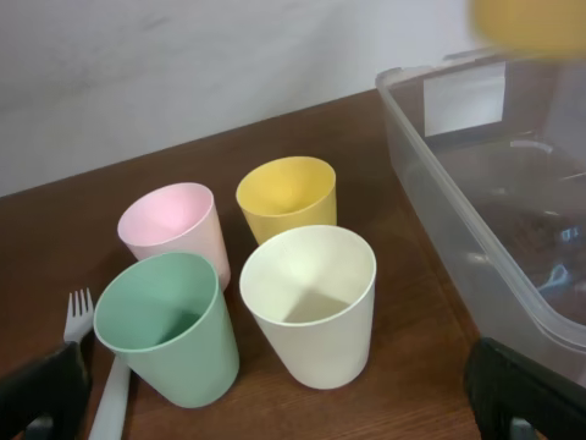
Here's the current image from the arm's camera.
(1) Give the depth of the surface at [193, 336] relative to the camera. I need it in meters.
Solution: 0.216 meters
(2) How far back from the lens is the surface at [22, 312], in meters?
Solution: 0.376 meters
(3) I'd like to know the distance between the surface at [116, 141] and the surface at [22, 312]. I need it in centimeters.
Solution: 29.1 centimeters
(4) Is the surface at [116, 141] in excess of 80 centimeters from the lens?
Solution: no
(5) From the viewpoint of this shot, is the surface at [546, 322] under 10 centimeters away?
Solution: no
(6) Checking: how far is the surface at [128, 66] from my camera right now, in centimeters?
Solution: 52.7 centimeters
